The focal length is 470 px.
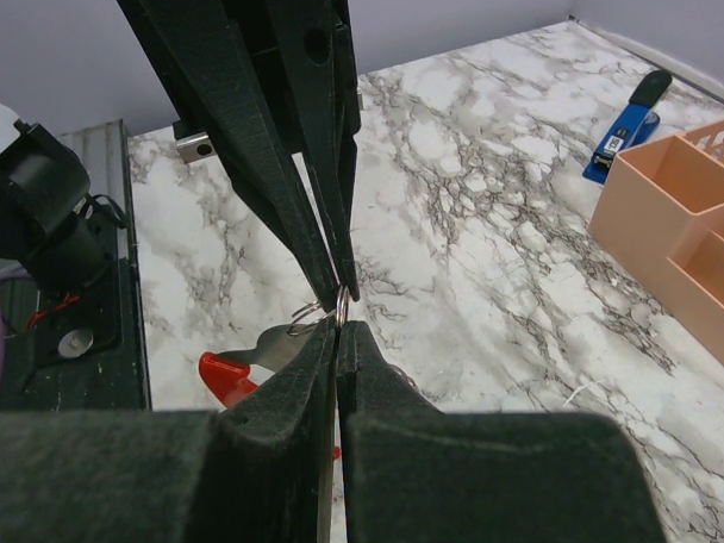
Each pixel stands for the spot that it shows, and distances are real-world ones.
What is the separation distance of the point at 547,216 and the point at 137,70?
0.544m

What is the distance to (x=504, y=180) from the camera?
50.5 centimetres

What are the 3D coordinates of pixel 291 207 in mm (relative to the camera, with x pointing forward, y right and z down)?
(146, -22, -20)

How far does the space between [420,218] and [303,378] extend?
15.63 inches

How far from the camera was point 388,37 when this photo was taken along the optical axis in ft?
2.313

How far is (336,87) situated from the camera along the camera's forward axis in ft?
0.562

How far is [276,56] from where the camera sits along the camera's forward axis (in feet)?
0.447

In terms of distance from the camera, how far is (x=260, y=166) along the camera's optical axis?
0.142 metres

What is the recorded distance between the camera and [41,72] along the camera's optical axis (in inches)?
22.59

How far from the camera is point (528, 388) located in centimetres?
35.0

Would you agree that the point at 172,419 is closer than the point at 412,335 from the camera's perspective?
Yes

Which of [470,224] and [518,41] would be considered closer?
[470,224]

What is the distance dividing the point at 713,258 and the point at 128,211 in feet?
1.842

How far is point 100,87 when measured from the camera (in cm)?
60.9

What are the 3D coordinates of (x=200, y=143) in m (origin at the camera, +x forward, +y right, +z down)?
(0.188, -0.065, -0.051)

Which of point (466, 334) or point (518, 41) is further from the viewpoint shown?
point (518, 41)

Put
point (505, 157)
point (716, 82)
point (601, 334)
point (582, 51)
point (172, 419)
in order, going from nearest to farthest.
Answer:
point (172, 419) → point (601, 334) → point (505, 157) → point (716, 82) → point (582, 51)

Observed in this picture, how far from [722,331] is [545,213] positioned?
0.182 meters

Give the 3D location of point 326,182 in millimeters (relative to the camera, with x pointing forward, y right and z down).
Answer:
(147, -11, -28)

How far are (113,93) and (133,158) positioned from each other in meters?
0.108

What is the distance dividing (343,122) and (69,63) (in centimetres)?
56.9

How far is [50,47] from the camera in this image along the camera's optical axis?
0.559 meters

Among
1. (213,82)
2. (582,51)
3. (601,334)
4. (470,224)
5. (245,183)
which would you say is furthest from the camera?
(582,51)
